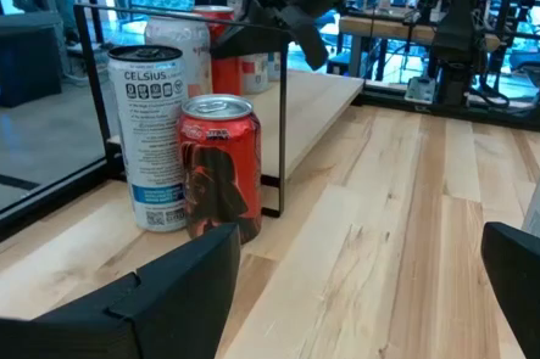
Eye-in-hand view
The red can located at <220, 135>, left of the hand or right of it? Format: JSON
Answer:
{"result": "left"}
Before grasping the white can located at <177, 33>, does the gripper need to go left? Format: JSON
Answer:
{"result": true}
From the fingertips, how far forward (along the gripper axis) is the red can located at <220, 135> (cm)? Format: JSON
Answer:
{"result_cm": 18.8}
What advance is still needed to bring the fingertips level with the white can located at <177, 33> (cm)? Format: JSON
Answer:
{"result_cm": 27.0}
